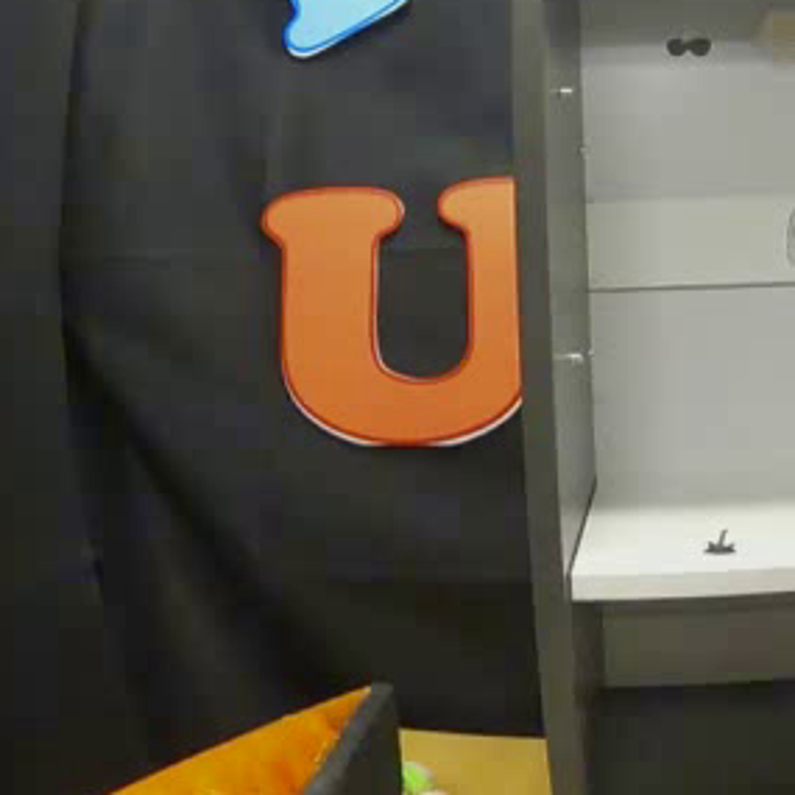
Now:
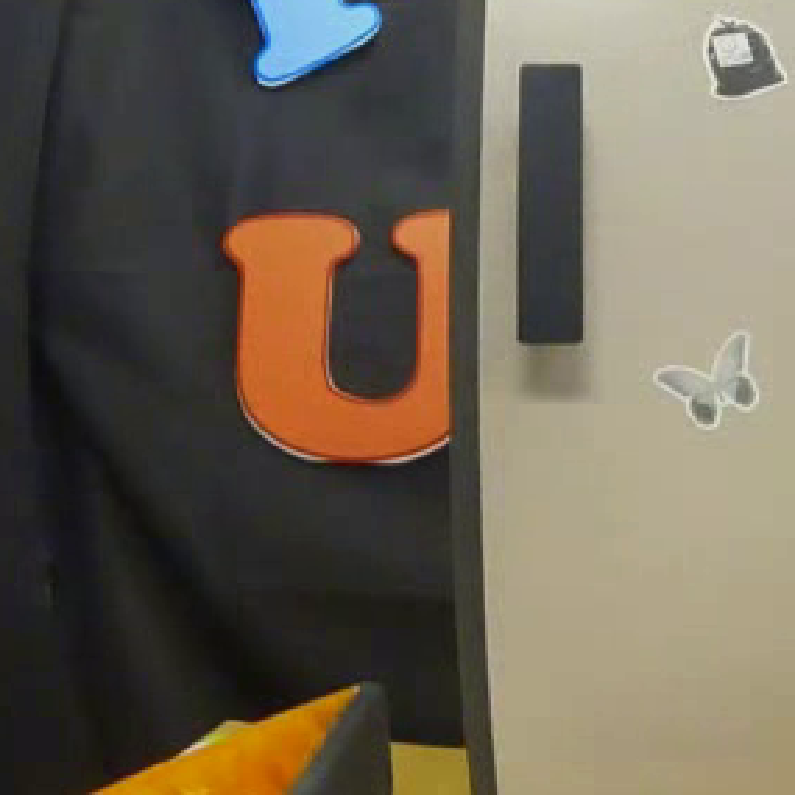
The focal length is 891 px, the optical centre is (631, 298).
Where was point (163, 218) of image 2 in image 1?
[196, 201]
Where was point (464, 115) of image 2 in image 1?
[510, 78]
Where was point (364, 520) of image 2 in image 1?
[427, 504]
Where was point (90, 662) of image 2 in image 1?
[144, 666]
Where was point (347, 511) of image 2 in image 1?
[408, 497]
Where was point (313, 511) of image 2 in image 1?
[372, 498]
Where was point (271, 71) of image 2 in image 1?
[303, 41]
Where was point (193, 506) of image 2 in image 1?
[243, 495]
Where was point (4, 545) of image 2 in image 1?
[48, 544]
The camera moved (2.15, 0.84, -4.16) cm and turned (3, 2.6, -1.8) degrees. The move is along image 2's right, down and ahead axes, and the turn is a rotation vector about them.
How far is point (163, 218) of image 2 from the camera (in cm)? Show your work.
Same point in image 1: (196, 201)
Lens distortion: too large to triangulate
Depth by eye ≈ 88.5 cm
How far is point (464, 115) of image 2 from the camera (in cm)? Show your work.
Same point in image 1: (510, 78)
Lens distortion: too large to triangulate
Depth by eye ≈ 44.0 cm
